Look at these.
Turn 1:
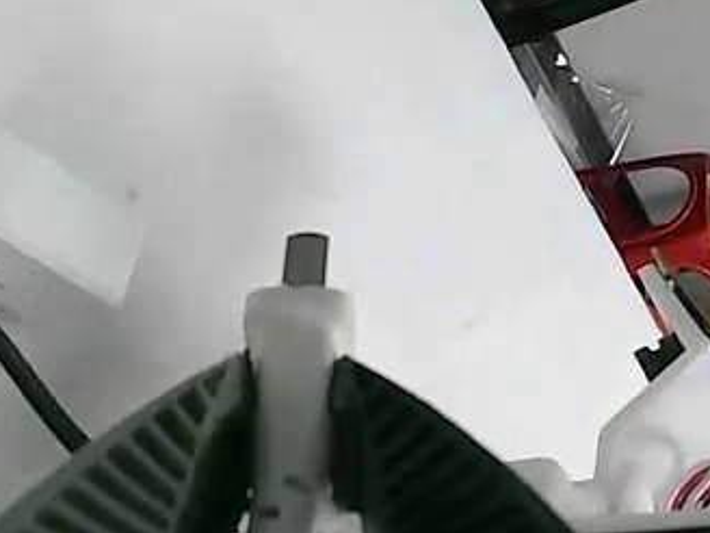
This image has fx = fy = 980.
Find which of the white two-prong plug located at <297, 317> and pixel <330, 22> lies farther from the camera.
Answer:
pixel <330, 22>
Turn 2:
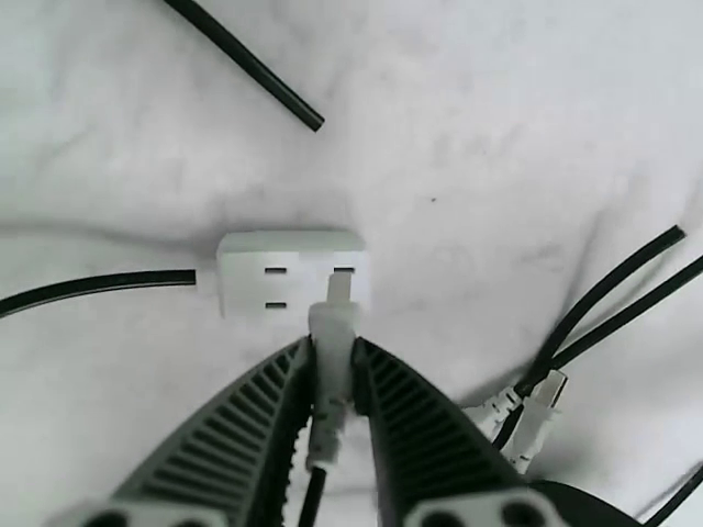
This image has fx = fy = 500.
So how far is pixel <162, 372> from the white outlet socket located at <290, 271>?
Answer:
2.6 inches
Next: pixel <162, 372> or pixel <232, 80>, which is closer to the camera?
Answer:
pixel <232, 80>
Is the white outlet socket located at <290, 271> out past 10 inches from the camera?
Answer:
nope
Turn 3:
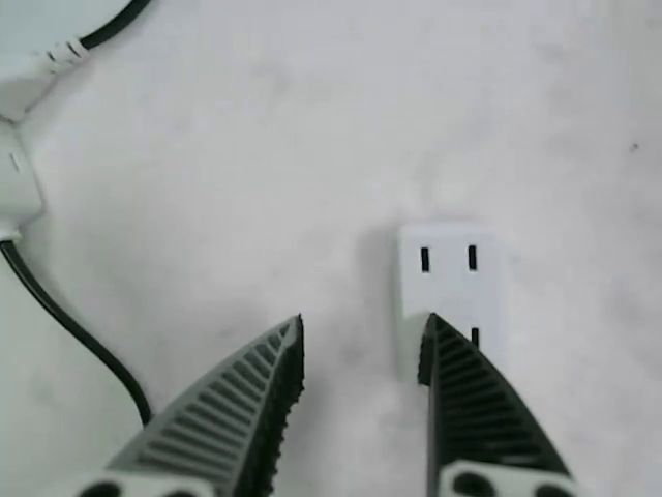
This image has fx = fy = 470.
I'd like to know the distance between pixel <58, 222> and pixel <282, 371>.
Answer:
4.7 inches
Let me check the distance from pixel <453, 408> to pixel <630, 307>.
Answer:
3.6 inches
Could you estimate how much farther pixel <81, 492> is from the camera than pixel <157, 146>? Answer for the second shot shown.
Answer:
2.0 inches
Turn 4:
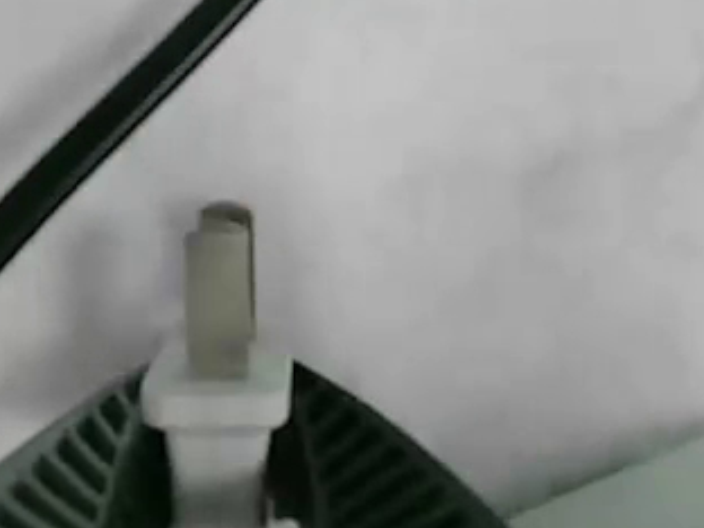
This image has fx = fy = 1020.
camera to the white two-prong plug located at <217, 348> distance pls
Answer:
4.3 inches
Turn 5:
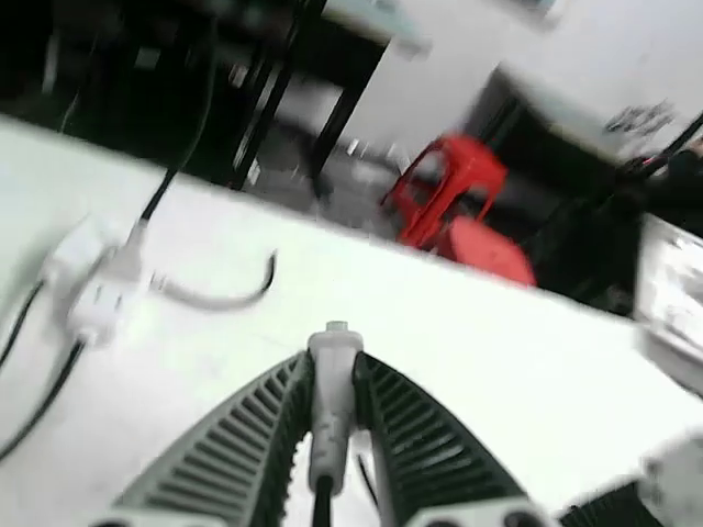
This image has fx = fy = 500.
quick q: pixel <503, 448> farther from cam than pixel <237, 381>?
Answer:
yep
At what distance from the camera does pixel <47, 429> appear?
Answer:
9.1 inches
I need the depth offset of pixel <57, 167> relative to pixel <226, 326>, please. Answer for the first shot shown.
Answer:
-1.8 inches
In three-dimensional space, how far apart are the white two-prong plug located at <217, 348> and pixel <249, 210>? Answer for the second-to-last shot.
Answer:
0.6 inches
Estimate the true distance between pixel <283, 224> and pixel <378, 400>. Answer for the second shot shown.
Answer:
3.2 inches
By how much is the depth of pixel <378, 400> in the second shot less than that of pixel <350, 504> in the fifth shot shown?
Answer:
7.0 inches
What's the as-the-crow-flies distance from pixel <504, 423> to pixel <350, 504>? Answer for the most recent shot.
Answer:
6.3 inches
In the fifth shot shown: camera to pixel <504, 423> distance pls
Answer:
15.3 inches
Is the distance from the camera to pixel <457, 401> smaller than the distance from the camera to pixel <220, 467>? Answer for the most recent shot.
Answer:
nope
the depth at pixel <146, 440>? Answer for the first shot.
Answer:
4.2 inches
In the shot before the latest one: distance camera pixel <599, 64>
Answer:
4.6 inches
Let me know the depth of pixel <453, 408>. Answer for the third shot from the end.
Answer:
3.9 inches
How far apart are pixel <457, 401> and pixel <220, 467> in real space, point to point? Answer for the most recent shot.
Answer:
12.6 inches
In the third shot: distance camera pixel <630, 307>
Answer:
6.0 inches
